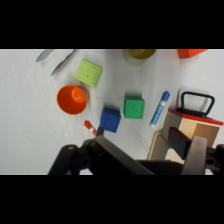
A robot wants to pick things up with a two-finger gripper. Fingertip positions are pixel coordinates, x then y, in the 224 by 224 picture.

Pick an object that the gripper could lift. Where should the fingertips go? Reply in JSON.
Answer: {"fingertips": [[121, 106], [145, 107]]}

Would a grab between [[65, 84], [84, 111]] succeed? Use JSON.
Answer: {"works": true}

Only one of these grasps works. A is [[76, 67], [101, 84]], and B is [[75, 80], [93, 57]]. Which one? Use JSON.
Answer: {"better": "A", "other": "blocked"}

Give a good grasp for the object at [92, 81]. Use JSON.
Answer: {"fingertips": [[77, 67], [102, 79]]}

